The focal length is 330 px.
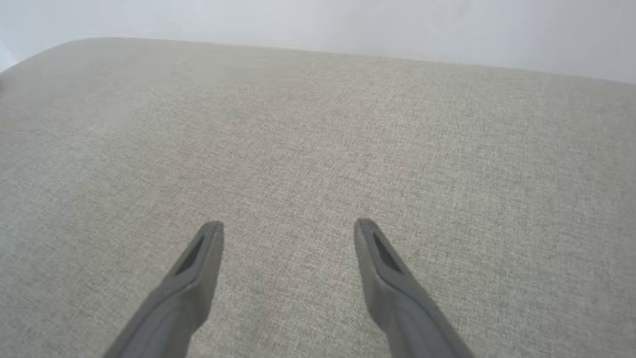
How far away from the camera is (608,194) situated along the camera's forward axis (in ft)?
0.518

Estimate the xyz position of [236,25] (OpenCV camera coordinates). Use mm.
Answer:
(-130, -240, 544)

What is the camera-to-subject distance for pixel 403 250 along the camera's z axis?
0.144 m

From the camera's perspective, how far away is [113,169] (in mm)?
211

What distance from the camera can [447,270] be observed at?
0.446ft

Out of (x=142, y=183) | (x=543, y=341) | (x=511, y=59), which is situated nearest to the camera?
(x=543, y=341)

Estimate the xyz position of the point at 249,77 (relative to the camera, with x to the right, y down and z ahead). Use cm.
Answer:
(-5.8, -8.4, 28.6)

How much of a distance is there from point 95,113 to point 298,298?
0.248 metres

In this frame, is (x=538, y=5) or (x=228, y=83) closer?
(x=228, y=83)

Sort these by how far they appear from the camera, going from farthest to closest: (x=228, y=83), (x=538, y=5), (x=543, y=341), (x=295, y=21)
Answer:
(x=295, y=21) → (x=538, y=5) → (x=228, y=83) → (x=543, y=341)

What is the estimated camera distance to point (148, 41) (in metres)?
0.412

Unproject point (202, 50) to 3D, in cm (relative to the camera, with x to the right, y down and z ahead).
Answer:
(-12.0, -13.3, 35.3)

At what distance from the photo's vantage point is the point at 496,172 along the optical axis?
174 mm

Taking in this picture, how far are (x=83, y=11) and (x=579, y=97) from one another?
814 mm

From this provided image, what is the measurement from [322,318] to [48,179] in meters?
0.212

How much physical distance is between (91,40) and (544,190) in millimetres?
573

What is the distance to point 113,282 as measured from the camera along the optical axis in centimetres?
15.0

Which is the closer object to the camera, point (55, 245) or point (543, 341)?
point (543, 341)

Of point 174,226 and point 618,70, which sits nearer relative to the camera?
point 174,226

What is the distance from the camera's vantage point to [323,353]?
11.7 cm

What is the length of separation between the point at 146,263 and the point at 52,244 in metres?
0.066

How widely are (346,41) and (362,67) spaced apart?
0.234 metres

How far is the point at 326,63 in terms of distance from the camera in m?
0.295
